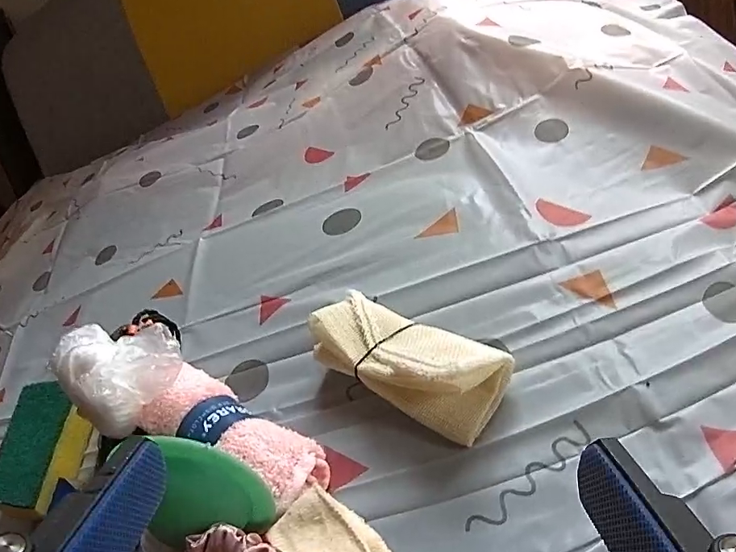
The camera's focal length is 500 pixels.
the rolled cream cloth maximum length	10cm
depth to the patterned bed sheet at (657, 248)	25cm
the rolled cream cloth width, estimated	4cm
